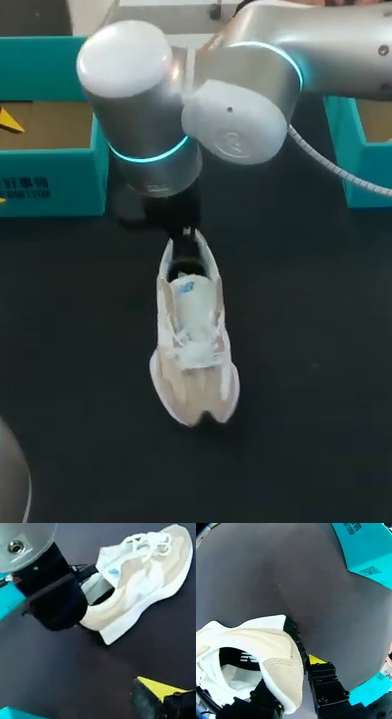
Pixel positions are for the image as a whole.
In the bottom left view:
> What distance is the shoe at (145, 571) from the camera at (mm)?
338 millimeters
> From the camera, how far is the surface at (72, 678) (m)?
0.396 meters
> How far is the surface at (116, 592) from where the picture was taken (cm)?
34.1 centimeters
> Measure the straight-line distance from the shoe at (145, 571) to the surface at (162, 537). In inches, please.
3.2 inches
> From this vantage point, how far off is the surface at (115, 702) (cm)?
33.2 centimeters
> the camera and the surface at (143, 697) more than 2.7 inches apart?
yep
